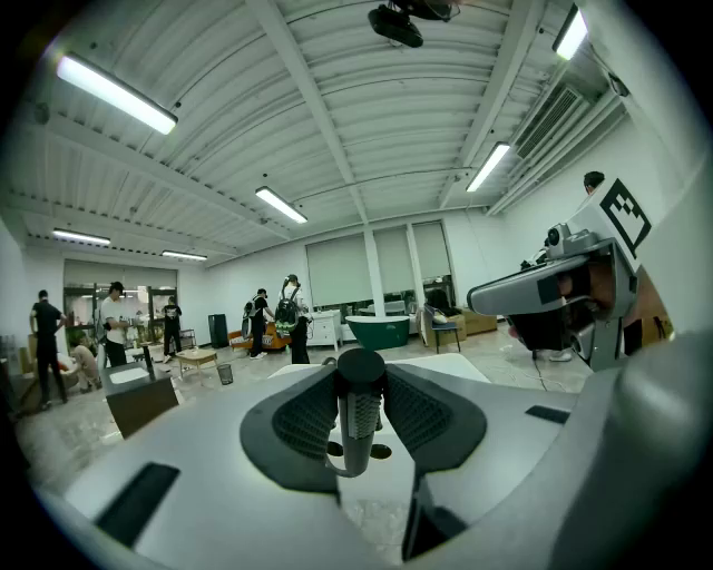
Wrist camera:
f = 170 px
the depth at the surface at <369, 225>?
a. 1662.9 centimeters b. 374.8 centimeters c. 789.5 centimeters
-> b
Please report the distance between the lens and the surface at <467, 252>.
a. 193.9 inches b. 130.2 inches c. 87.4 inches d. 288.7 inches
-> b
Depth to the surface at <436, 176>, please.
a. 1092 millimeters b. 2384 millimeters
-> b
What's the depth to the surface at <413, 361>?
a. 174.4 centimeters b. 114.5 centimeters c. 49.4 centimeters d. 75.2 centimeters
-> b
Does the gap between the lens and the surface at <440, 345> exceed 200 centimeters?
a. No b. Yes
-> b
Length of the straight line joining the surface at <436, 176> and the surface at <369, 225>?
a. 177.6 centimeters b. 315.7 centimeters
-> a
